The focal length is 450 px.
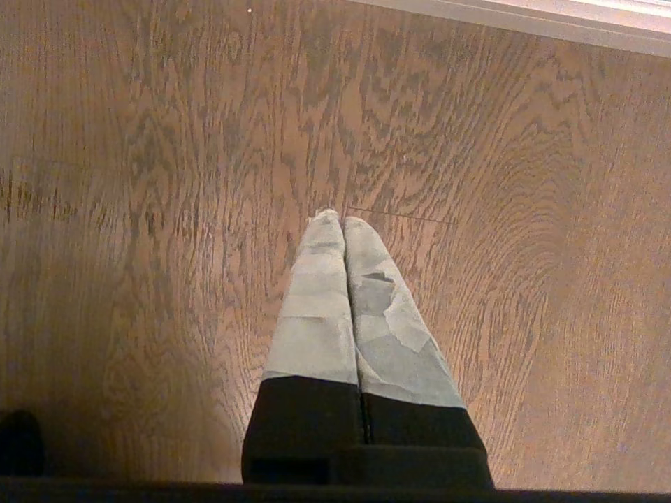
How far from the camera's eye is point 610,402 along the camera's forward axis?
0.624m

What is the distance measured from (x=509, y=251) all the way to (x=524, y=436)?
0.839 ft

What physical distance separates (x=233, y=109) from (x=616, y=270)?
0.513 meters

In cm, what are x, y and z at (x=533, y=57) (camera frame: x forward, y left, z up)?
(53.9, -22.8, 22.5)

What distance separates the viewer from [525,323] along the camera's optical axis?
59.4 cm

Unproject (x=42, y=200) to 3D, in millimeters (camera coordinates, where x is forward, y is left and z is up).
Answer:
(507, 348, 61)

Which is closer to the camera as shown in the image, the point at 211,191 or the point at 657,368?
the point at 211,191

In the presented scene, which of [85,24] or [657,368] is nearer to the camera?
[85,24]

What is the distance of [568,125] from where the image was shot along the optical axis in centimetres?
55.7

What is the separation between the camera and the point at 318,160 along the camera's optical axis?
533 mm

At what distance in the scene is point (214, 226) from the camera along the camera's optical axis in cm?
53.3

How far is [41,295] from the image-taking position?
0.525m

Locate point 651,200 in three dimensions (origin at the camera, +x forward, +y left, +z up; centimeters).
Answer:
(58.2, -38.7, 6.3)

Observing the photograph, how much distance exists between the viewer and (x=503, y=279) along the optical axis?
58.1 cm

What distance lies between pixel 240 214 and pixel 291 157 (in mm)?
91

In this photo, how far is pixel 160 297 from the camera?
1.774 ft

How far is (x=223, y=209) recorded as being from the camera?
531 millimetres

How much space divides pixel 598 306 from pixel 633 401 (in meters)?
0.145

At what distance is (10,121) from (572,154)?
666mm

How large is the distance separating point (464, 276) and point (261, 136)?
0.303 meters
